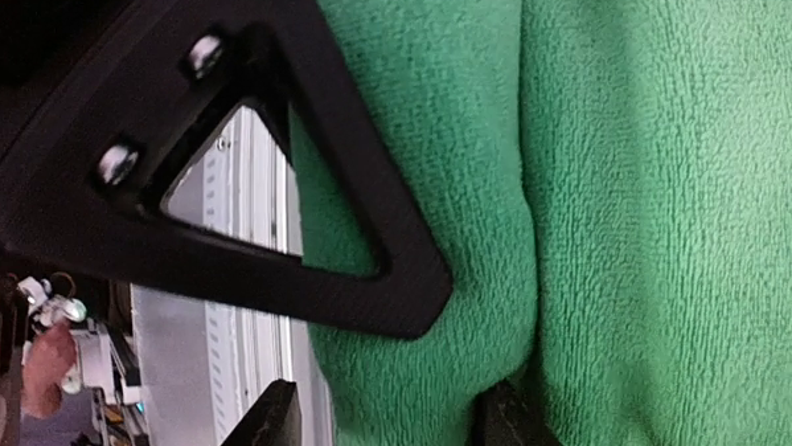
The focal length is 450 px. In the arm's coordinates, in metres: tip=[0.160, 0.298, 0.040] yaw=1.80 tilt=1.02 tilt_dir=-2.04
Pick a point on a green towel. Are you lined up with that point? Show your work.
Green towel: pixel (583, 97)
Going straight down, the gripper lands at: (387, 397)
Gap right in the image: about 0.041 m
Gap up in the image: about 0.063 m
Image right, in the arm's axes = (cos(yaw), sin(yaw)) = (cos(1.80), sin(1.80)) = (-0.227, 0.974)
Image up, in the arm's axes = (-sin(yaw), cos(yaw)) = (-0.974, -0.227)
Move = gap right * image right + gap up * image up = 0.041 * (-0.227, 0.974) + 0.063 * (-0.974, -0.227) = (-0.071, 0.026) m
Goal = tip + move = (0.160, 0.298) + (-0.071, 0.026) = (0.089, 0.324) m
Length of the move = sqrt((-0.071)^2 + 0.026^2) = 0.076 m
Lined up (within 0.02 m)? 0.076 >= 0.02, so no
